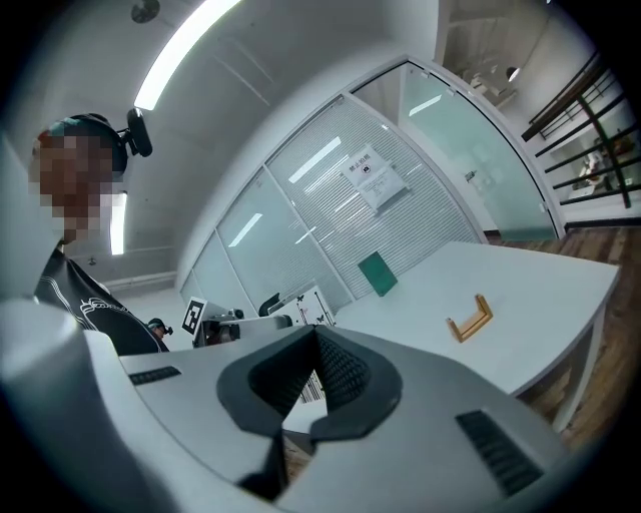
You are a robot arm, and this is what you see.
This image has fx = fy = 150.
Query: Using depth, how far is point (382, 246) from point (271, 205) in metres? A rough figure will do. Tell me briefly.
Result: They're about 1.1 m apart.
Query: Depth to point (382, 246), please. Report lengths in metres. A rough figure will do. Tell me briefly.
Result: The camera is 1.1 m from point (382, 246).
Query: If I'm looking through this camera, how far away is point (271, 205) in metres? A rough figure will do. Tell me briefly.
Result: 1.5 m.
Query: How far is point (404, 175) from me, looking through this camera in metres? A rough figure will do. Tell me briefly.
Result: 1.0 m, roughly.
Query: I'm wondering how far point (413, 286) is from point (293, 253). Report lengths in metres. A rough figure will do. Tell me briefly.
Result: 1.0 m or so.
Query: Ranking point (293, 253) and point (250, 272) by distance from the camera, which comes out farther? Tell me briefly.
Result: That would be point (250, 272).
